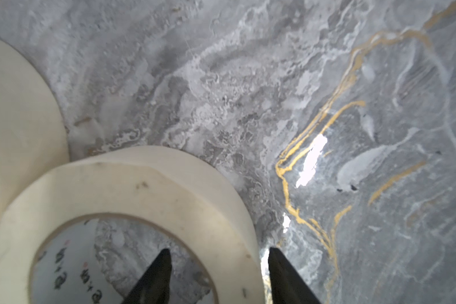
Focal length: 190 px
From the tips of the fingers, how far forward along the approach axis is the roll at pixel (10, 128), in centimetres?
1.3 cm in the pointing direction.
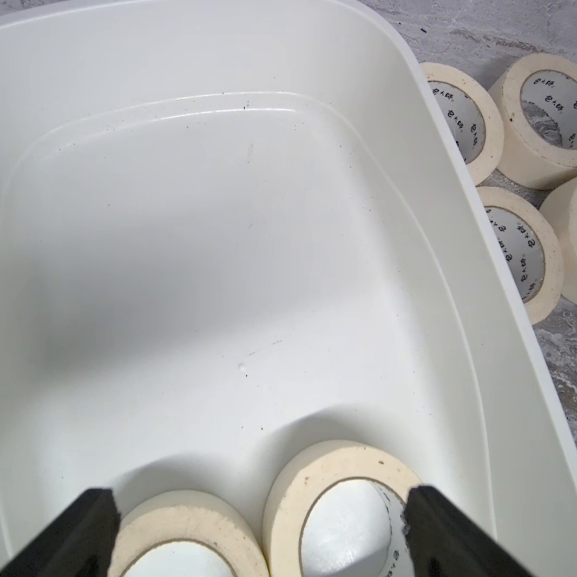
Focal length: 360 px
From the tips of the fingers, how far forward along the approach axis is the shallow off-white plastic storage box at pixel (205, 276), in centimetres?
20.6 cm in the pointing direction.
